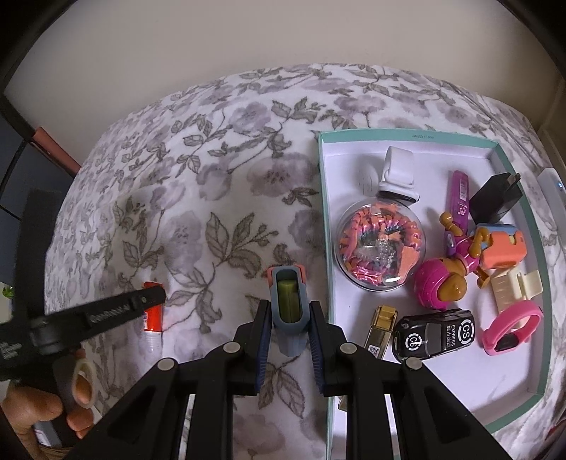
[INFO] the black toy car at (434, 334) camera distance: 0.115 metres
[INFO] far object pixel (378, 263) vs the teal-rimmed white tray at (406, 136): the teal-rimmed white tray at (406, 136)
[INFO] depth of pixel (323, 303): 0.169 metres
